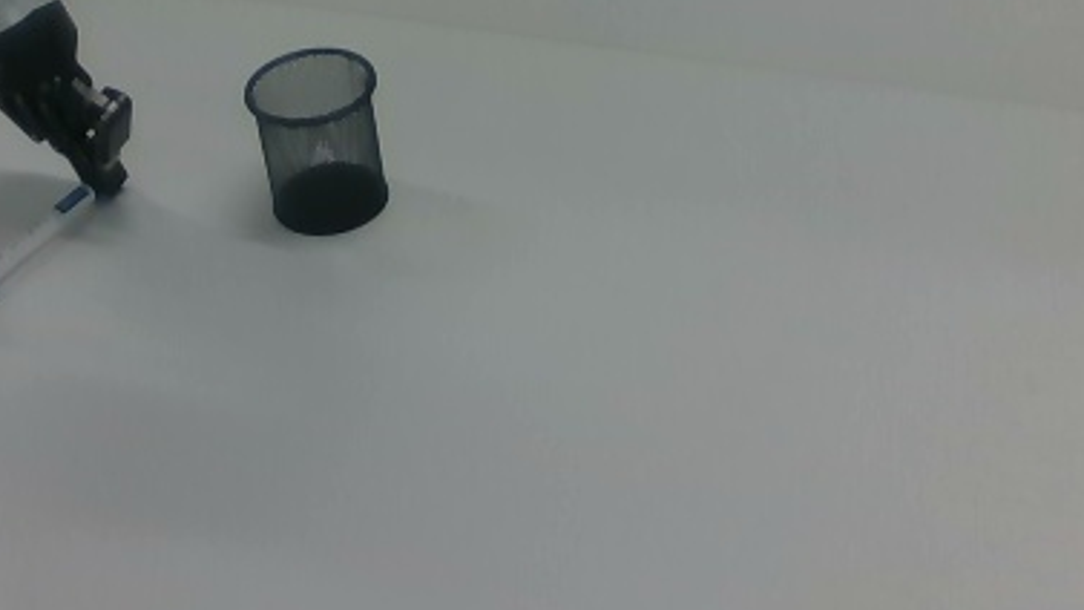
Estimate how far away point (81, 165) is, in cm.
126.1
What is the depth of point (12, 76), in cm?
115.0
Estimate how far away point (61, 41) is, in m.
1.160
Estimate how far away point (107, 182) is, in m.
1.250
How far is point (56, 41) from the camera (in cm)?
115.5
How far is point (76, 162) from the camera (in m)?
1.256
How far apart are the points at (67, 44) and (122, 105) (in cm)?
5.5
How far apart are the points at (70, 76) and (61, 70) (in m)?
0.009
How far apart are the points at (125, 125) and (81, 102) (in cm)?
3.7
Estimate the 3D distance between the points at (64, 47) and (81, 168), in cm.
13.0
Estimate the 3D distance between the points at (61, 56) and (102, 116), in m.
0.048
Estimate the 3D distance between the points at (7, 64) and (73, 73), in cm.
4.8
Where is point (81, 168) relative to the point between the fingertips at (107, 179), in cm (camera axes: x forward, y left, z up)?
-0.9, 1.7, 0.9
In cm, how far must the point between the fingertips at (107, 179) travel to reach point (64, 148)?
4.4
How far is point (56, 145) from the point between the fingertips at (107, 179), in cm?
5.0
